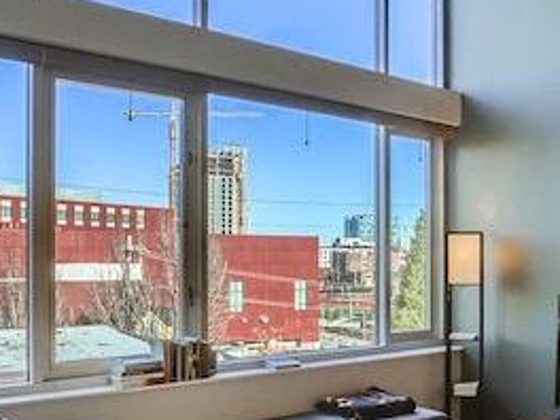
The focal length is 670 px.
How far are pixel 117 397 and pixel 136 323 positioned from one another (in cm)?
50

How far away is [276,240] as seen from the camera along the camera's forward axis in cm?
438

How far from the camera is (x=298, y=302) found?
14.7 ft

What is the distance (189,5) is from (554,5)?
2.42 metres

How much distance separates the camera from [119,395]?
338 centimetres

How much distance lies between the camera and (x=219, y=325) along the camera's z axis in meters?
4.04

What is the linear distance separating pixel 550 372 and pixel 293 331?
1.75m

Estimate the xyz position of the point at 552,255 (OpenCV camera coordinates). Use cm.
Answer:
(184, 31, 438)

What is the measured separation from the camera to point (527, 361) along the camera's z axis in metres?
4.46

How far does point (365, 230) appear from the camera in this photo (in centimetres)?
489

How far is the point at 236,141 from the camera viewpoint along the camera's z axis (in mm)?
4234

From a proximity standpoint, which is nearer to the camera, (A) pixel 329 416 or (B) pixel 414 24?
(A) pixel 329 416

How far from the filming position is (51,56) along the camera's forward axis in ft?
11.5

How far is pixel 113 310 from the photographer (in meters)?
3.68

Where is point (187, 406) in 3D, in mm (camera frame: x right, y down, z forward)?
(-497, 1070, 3592)

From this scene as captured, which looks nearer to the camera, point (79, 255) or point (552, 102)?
point (79, 255)

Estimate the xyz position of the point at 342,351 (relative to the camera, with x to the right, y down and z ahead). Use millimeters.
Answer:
(439, 986, 4564)

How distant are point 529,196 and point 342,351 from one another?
168 cm

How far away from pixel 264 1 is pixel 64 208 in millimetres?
1860

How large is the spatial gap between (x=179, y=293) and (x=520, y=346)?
239cm

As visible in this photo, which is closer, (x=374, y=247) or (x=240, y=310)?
(x=240, y=310)
